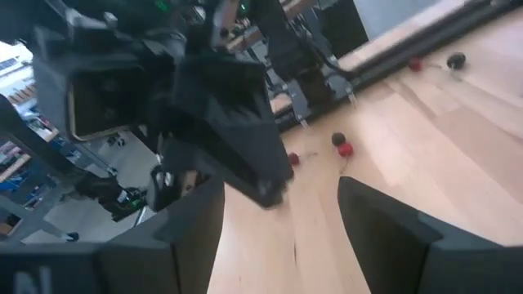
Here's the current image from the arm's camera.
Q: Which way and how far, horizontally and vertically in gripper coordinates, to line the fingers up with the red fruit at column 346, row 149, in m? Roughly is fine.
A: right: 0.12 / down: 0.10
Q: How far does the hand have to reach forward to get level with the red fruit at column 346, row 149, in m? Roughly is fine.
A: 0.30
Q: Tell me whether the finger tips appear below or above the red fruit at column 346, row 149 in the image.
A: below
